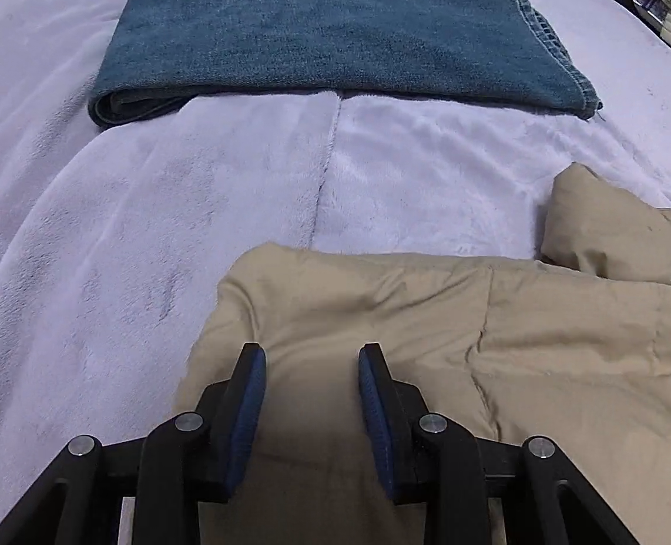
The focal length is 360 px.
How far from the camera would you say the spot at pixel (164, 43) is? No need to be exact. approximately 22cm
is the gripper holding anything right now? its jaws are open over the tan fabric, and it doesn't seem to be gripping anything yet.
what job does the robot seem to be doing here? it looks like it's handling or folding clothes laid out on a soft surface.
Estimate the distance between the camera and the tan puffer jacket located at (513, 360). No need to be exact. approximately 12cm
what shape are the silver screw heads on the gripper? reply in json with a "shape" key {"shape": "round"}
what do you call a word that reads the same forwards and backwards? it's called a palindrome.
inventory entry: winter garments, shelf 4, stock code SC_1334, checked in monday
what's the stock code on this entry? the stock code is SC_1334.
